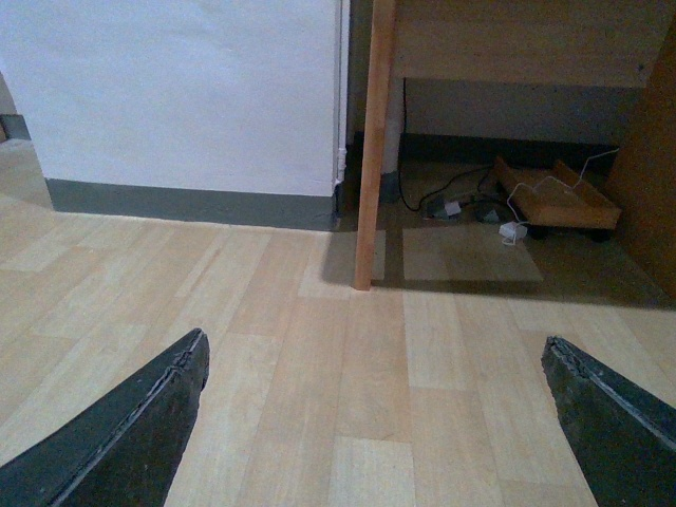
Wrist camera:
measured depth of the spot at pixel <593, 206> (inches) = 47.5
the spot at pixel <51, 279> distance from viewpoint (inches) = 39.4
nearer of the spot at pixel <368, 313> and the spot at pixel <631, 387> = spot at pixel <631, 387>
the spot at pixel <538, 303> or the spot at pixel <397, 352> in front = spot at pixel <397, 352>
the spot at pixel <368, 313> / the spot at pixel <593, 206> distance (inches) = 30.5
